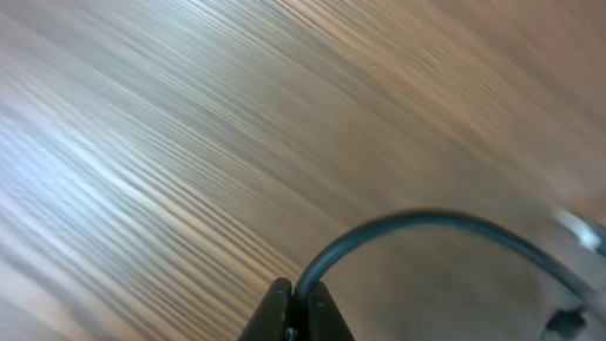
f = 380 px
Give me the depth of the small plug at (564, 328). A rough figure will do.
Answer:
24 cm
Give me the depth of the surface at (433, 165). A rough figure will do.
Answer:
23 cm
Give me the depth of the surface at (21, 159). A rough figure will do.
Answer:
25 cm
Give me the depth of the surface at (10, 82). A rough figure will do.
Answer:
23 cm
